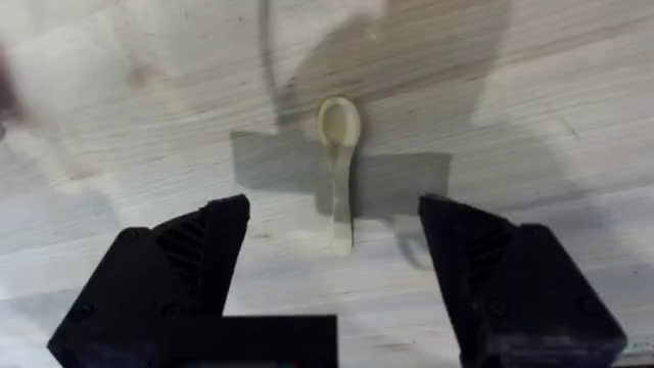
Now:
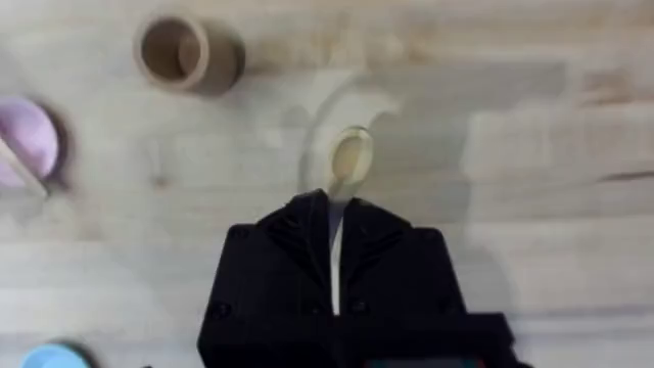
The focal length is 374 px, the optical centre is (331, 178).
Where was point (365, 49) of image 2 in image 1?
out of view
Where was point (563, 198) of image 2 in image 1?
out of view
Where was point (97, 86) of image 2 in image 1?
out of view
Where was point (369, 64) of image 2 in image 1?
out of view
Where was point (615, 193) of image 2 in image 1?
out of view
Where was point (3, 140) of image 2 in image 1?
out of view
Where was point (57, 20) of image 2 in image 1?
out of view
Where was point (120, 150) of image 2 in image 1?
[63, 45]
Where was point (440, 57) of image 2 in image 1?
out of view
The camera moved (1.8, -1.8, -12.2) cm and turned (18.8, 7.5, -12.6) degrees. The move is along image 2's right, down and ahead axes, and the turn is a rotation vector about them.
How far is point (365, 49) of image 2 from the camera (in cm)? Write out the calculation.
Same point in image 1: out of view, so can't triangulate
Depth ≈ 31.1 cm
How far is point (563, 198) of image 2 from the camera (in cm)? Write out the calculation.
Same point in image 1: out of view, so can't triangulate
Depth ≈ 31.4 cm
